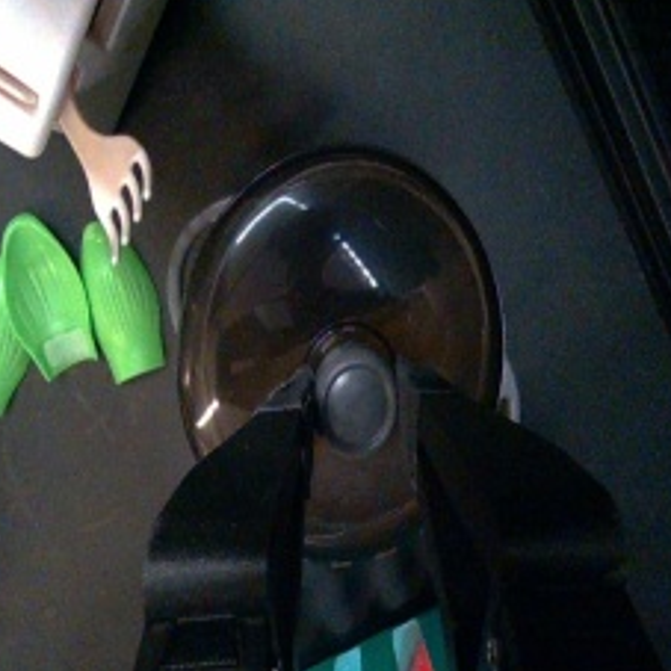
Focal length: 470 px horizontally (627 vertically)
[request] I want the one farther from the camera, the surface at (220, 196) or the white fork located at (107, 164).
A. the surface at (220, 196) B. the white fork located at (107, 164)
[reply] A. the surface at (220, 196)
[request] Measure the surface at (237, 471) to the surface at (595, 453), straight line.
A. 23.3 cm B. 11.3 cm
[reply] A. 23.3 cm
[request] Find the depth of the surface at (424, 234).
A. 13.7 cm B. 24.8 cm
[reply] A. 13.7 cm
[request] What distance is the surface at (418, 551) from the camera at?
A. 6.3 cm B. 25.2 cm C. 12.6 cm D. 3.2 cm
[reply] B. 25.2 cm
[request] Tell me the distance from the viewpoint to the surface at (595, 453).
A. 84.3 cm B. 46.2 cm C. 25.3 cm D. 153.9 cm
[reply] C. 25.3 cm
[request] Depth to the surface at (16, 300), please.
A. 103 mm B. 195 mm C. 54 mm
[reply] B. 195 mm
